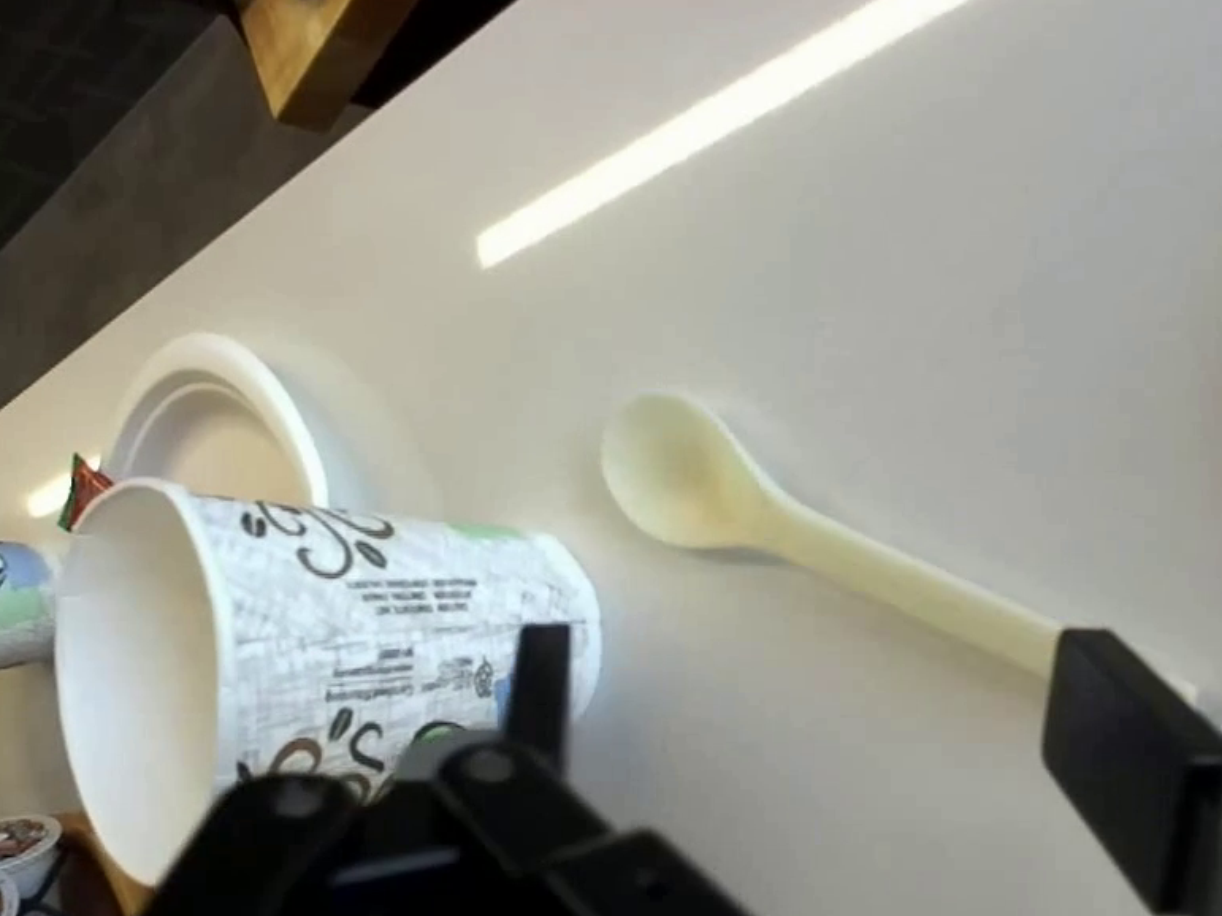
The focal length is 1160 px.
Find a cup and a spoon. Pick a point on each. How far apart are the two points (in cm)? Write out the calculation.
Cup: at (287, 637), depth ≈ 23.6 cm
Spoon: at (695, 492), depth ≈ 28.6 cm
Gap in the image plane ≈ 9.3 cm
Depth gap = 28.6 - 23.6 = 5.0 cm
Distance = sqrt(gap in the image plane^2 + depth gap^2) = sqrt(9.3^2 + 5.0^2) = 10.6 cm
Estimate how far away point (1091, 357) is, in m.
0.217
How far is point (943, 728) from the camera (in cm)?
24.1
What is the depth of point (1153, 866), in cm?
13.4
